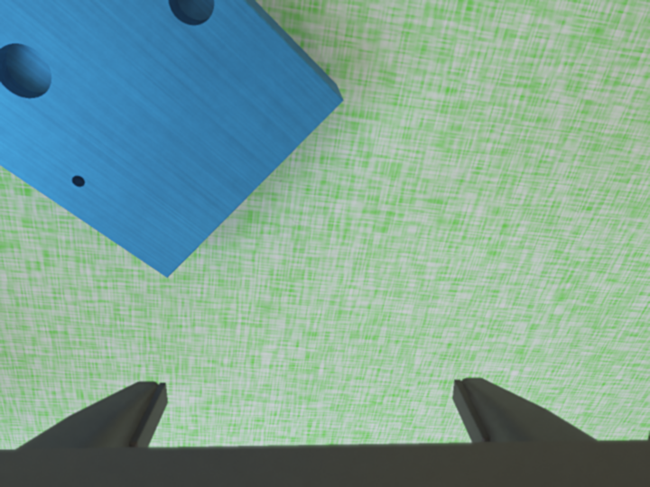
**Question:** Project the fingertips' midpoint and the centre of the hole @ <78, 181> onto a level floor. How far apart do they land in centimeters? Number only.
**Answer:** 9.2

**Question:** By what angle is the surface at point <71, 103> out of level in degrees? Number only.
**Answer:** 0

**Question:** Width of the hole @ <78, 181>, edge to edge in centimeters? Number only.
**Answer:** 0.5

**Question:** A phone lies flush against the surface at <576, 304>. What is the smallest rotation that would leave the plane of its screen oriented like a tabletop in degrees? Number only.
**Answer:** 0

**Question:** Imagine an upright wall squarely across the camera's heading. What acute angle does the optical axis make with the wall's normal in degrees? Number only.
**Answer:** 60

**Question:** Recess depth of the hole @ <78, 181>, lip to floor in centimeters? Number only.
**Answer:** 0.6

